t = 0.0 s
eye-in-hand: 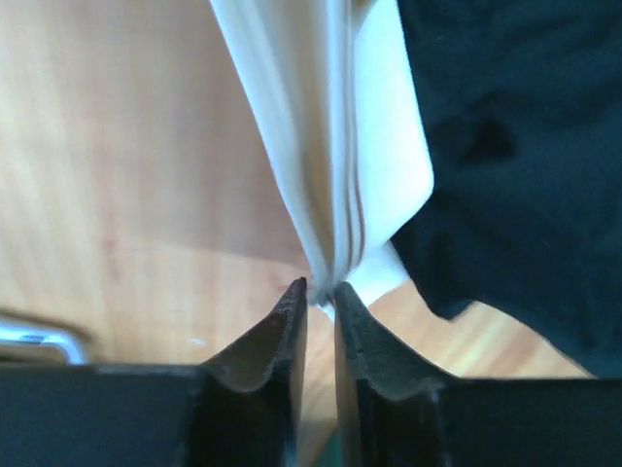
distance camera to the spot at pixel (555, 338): 156 millimeters
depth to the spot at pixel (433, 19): 103 millimeters
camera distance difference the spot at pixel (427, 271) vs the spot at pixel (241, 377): 79 millimeters
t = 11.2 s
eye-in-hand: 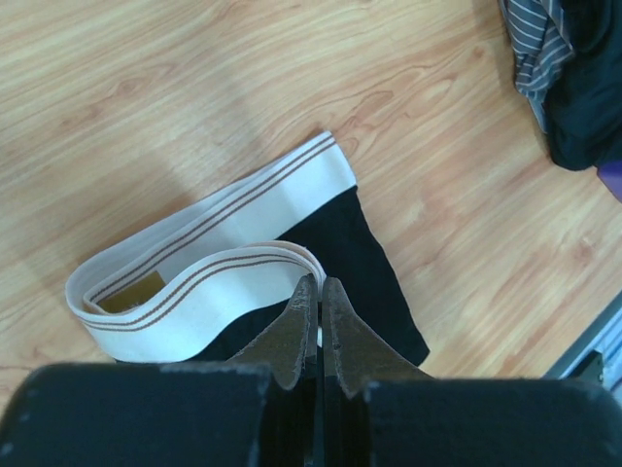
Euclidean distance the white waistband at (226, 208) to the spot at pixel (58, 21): 104 millimeters
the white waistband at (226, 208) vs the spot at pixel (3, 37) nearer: the spot at pixel (3, 37)
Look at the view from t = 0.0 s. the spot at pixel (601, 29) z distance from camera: 100 millimeters
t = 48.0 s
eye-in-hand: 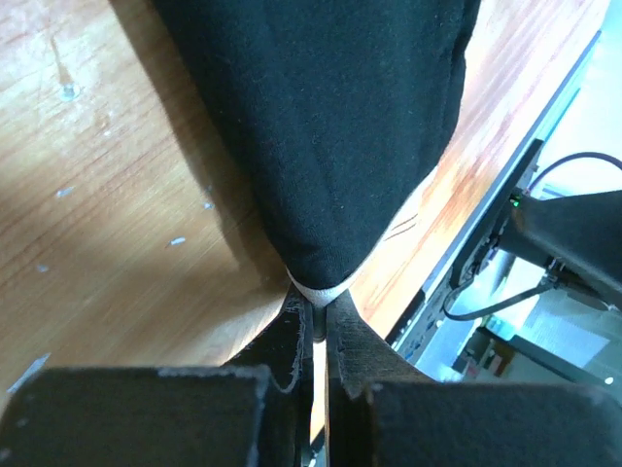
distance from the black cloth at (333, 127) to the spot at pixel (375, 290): 139 millimeters
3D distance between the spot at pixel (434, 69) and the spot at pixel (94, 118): 120 millimeters
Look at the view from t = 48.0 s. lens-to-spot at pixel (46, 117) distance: 65 millimeters
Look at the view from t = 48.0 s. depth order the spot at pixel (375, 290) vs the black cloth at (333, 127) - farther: the spot at pixel (375, 290)
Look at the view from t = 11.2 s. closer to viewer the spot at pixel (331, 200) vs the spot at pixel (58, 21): the spot at pixel (58, 21)
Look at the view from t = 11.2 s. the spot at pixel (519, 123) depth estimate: 327 millimeters
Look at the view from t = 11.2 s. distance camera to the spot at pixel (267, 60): 214 millimeters
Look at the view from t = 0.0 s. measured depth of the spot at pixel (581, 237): 135 millimeters
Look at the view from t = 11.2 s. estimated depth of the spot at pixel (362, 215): 269 millimeters
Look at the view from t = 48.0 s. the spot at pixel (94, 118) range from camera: 71 millimeters
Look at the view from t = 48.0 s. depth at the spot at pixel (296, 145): 96 millimeters
